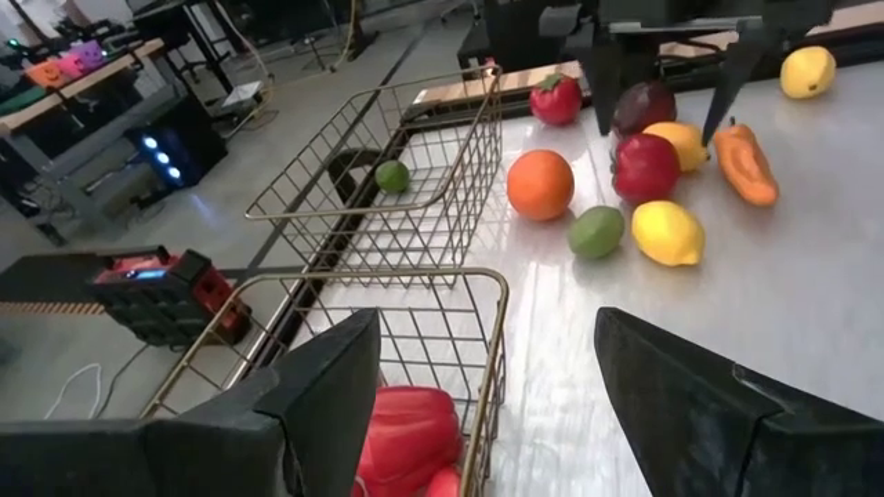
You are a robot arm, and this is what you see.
Q: the orange fruit how wide
Report lengths in cm. Number only.
A: 6.8
Q: What is the direct line distance between the orange fruit at pixel column 539, row 177 and the yellow lemon at pixel column 808, row 64? Report lengths in cm. Number only.
A: 34.6
Q: Need depth of the yellow lemon at pixel column 808, row 64 from the camera. Report lengths in cm. Number only.
A: 50.1
Q: What depth does the camera see the orange fruit at? Report lengths in cm. Number only.
A: 45.7
